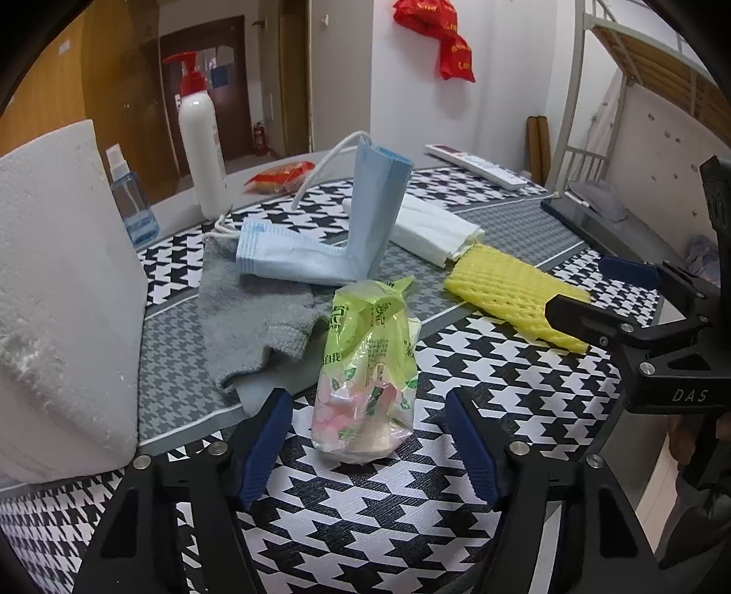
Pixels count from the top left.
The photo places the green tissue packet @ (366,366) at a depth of 112 mm.
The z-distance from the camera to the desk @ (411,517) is 99 mm.
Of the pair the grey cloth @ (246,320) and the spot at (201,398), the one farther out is the grey cloth @ (246,320).
